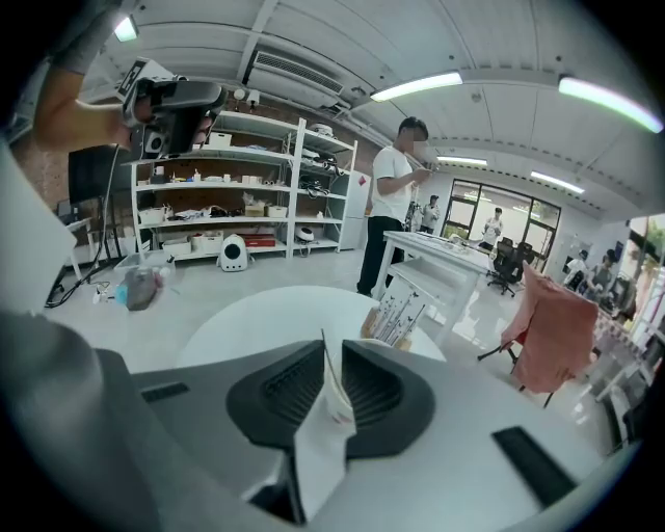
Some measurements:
Prompt: As seen in the photo, which lies farther from the camera: the white desk located at (x=442, y=256) or the person located at (x=392, y=212)?
Response: person

Prompt: Find the depth of the spot at pixel (x=278, y=202). Measure in m. Just the number.
Response: 2.42

Prompt: In this picture, how far from the camera is the spot at pixel (x=386, y=216)? Measure in m. Just the number.
Response: 1.12

